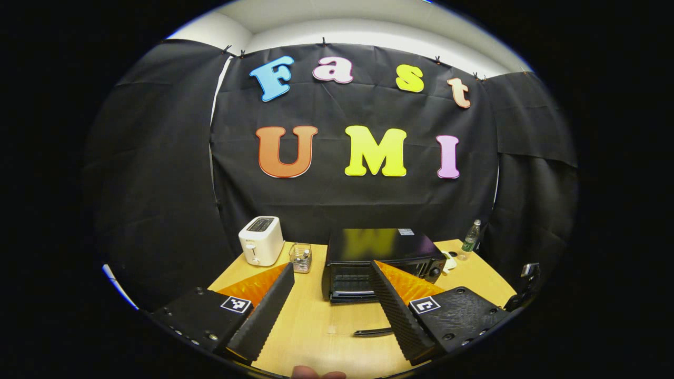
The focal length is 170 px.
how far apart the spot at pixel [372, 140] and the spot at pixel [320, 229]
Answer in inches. 21.8 inches
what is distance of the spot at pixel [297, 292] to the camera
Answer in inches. 16.4 inches
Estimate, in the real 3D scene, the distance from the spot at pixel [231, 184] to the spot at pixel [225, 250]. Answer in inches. 16.8 inches
